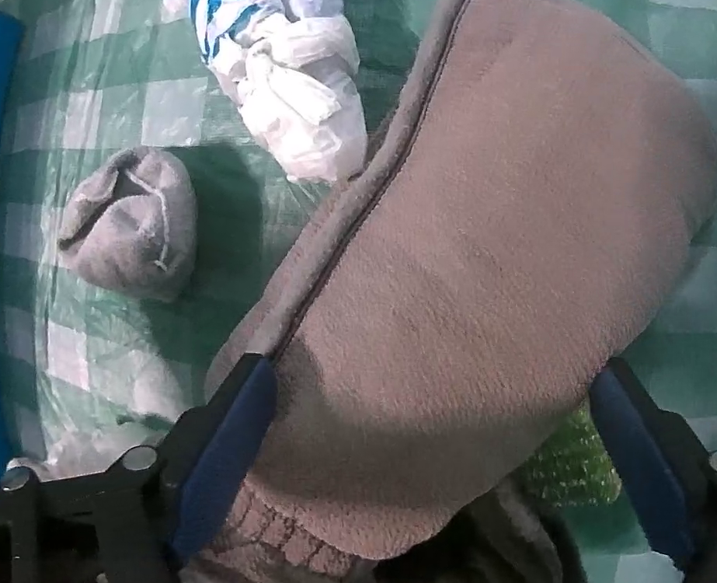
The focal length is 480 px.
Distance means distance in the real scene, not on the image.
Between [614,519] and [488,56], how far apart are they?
165mm

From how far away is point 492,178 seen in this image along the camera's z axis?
0.363 feet

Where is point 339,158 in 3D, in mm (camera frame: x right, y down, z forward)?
(-6, -36, 130)

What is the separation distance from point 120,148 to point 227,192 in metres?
0.069

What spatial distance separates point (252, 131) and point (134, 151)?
0.178ft

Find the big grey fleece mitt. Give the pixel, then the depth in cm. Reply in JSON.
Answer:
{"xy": [489, 264], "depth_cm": 10.5}

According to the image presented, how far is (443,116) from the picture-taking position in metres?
0.123

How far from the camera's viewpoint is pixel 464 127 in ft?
0.389

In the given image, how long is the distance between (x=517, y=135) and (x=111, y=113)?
0.188 meters

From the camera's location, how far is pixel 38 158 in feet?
0.718

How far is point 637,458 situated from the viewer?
0.244 ft

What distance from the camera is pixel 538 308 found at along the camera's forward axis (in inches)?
3.97

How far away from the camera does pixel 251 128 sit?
0.134m

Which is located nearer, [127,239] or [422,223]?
[422,223]

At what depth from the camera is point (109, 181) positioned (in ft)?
0.491

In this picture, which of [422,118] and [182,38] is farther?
[182,38]

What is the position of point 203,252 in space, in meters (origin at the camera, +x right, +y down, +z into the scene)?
(-0.062, -0.014, 0.185)
